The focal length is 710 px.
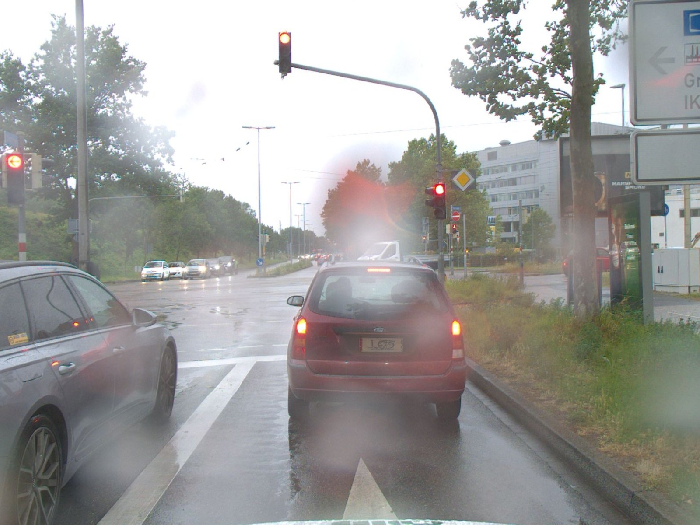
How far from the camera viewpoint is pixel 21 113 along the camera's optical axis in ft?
198

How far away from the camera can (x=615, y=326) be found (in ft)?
34.3

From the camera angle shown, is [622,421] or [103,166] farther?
[103,166]

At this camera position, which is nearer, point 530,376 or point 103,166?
point 530,376

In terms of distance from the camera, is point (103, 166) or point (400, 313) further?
point (103, 166)

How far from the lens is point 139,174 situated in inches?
2498

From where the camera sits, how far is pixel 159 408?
242 inches

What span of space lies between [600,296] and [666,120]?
4.12m

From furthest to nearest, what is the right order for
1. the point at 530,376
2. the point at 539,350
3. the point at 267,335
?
the point at 539,350, the point at 530,376, the point at 267,335

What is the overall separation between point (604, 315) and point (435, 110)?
26.2 feet

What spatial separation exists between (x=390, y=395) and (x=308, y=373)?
0.72 metres

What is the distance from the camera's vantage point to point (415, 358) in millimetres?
6032

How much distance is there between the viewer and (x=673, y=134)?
6740mm

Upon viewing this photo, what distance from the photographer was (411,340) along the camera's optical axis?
6032mm

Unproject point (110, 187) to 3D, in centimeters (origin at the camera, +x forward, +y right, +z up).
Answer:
(5846, -1982, 597)

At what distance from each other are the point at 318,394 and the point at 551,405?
2.34m

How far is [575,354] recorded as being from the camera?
8863 millimetres

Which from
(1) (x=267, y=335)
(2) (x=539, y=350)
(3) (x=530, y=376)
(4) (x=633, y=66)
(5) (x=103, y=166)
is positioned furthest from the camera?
(5) (x=103, y=166)

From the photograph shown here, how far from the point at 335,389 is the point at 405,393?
60cm

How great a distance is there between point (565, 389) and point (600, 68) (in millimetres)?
3090

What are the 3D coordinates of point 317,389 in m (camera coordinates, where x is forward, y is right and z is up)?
(6.03, -0.27, -1.03)

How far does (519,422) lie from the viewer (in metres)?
7.13

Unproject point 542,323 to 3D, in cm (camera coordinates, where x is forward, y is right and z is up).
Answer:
(1119, 304, -91)
